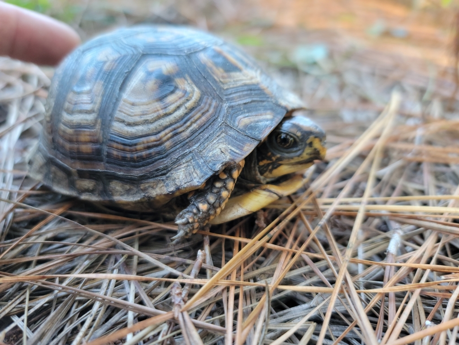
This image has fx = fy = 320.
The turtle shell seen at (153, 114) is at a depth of 0.09 meters.
